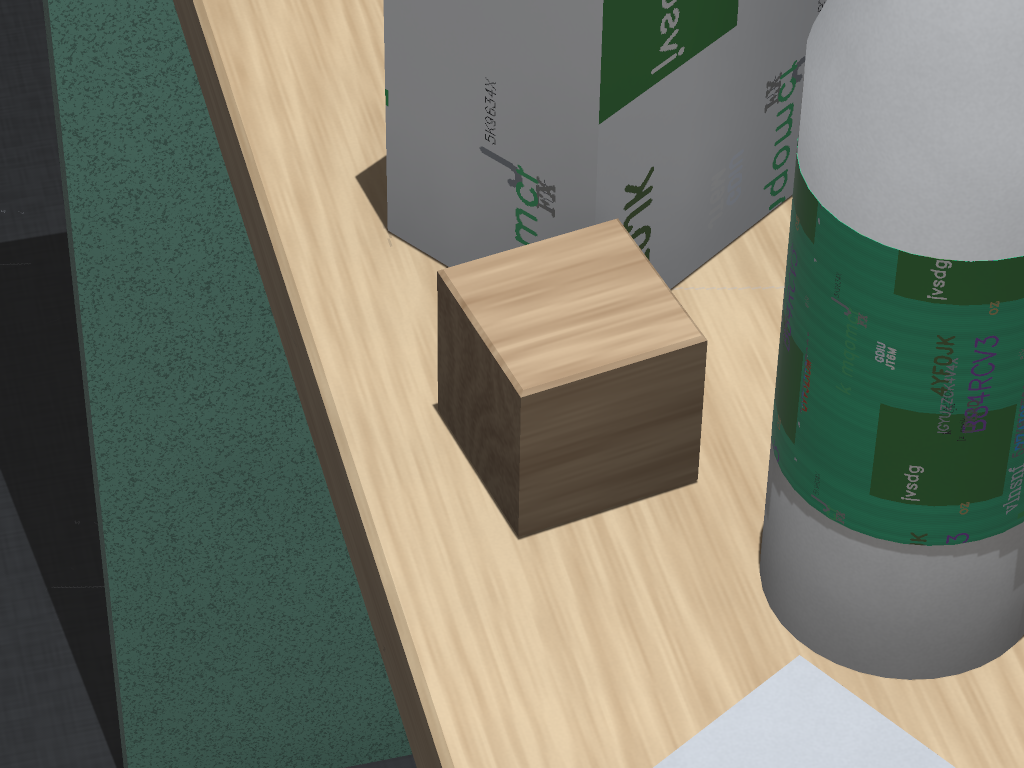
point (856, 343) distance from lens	63.2 centimeters
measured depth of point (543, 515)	71.5 centimeters
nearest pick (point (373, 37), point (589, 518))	point (589, 518)
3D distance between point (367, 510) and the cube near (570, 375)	6.2 centimeters
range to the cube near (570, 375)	69.1 centimeters
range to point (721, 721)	62.2 centimeters
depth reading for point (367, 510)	72.3 centimeters
